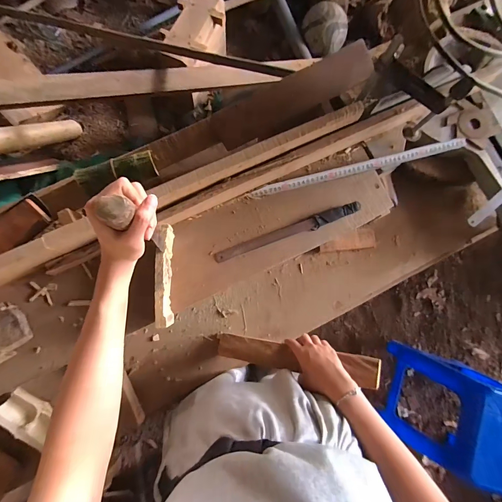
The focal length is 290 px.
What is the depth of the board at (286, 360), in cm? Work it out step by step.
Endpoints: (218, 342), (381, 375)
Actual size ≈ 31.5 cm
Size in pixels = √((381 - 218)² + (375 - 342)²) = 166 px
Distance from the camera = focal length · actual size / size in pixels = 290 · 31.5 / 166 = 55.0 cm
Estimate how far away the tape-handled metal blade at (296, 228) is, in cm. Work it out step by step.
Endpoints: (215, 261), (361, 204)
Actual size ≈ 30.9 cm
Size in pixels = √((361 - 215)² + (261 - 204)²) = 157 px
Distance from the camera = focal length · actual size / size in pixels = 290 · 30.9 / 157 = 57.1 cm
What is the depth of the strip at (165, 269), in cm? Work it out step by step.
Endpoints: (163, 224), (163, 328)
Actual size ≈ 18.6 cm
Size in pixels = 328 - 224 = 104 px
Distance from the camera = focal length · actual size / size in pixels = 290 · 18.6 / 104 = 51.9 cm
